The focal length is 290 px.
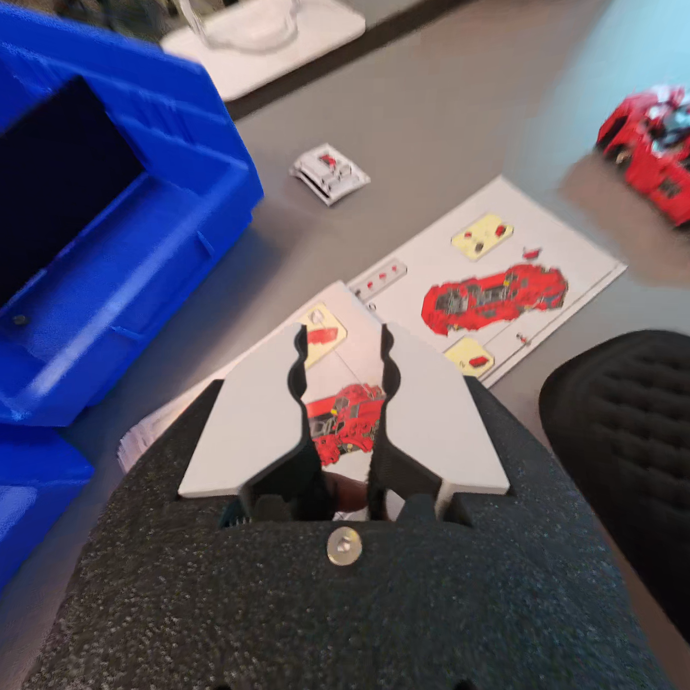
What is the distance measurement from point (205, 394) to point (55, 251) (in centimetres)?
27.7

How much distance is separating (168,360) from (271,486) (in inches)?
7.58

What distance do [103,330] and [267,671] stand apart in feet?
0.614

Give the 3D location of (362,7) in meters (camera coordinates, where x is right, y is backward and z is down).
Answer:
(0.023, -0.382, -0.446)

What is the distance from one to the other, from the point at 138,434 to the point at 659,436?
0.321 metres

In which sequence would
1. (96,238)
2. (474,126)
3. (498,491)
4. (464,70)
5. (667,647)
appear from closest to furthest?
(498,491) < (667,647) < (96,238) < (474,126) < (464,70)

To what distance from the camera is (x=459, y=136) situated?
0.939ft

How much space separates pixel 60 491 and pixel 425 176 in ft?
1.137

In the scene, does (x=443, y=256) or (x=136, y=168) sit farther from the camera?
(x=136, y=168)

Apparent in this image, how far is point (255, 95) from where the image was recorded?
0.328 metres

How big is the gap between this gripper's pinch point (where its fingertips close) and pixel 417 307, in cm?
9.8

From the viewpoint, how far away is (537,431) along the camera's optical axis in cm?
18.8

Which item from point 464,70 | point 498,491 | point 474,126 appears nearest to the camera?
point 498,491

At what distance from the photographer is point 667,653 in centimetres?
14.6

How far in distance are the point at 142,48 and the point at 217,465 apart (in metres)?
0.245

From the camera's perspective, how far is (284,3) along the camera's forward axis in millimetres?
381

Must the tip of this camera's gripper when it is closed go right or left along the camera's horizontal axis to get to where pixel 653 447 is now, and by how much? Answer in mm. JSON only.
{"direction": "right", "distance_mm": 173}

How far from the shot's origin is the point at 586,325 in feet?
0.689

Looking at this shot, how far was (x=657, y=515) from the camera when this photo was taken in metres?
0.150

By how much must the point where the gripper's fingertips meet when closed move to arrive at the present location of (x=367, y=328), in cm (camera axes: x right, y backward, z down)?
(1.7, -7.2, -0.4)

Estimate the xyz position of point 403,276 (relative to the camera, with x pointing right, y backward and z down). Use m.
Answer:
(0.047, -0.233, -0.055)

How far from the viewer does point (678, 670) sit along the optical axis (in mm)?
144

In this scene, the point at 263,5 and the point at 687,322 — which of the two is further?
the point at 263,5

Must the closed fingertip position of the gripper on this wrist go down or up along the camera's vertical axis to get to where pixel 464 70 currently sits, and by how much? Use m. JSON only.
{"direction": "up", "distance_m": 0.297}

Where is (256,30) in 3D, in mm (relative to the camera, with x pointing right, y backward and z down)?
(-110, -359, -391)

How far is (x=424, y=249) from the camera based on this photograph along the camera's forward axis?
0.791 ft

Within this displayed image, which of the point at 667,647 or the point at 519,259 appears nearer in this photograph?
the point at 667,647
